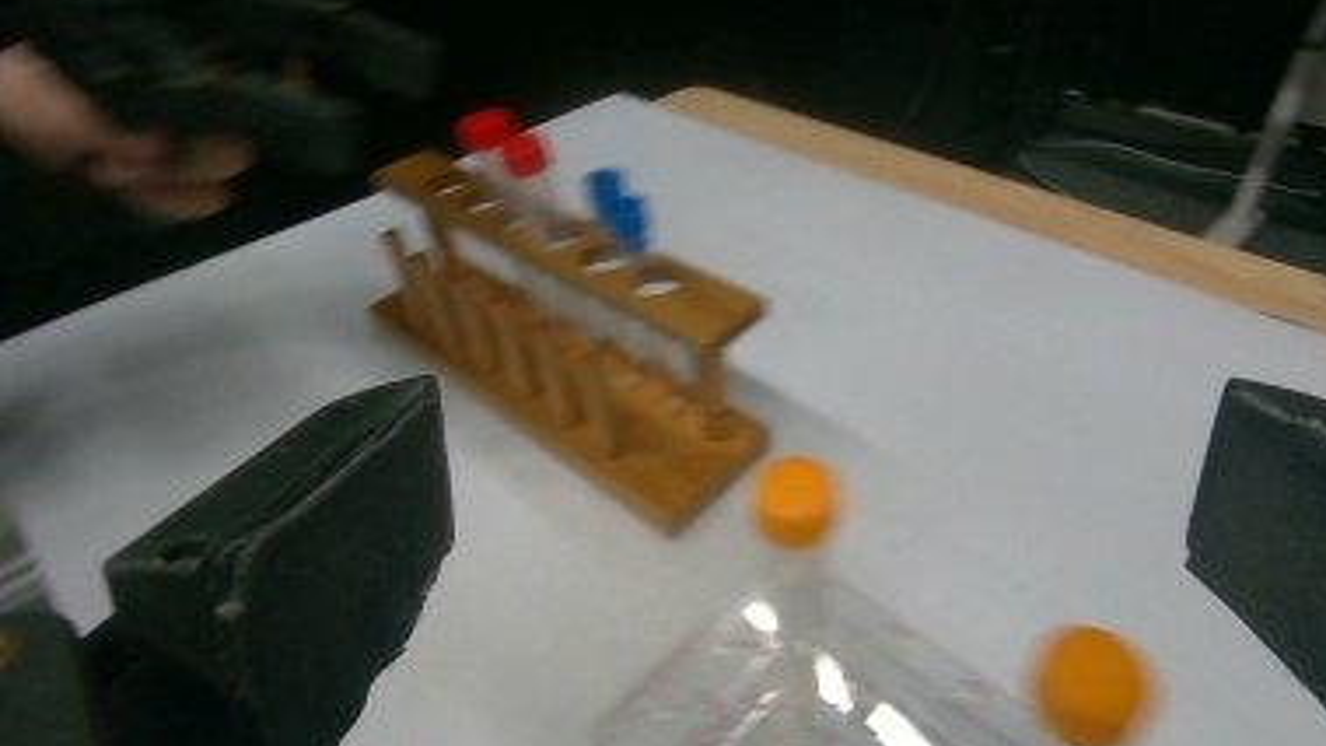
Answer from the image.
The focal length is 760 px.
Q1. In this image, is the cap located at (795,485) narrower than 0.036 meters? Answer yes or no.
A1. yes

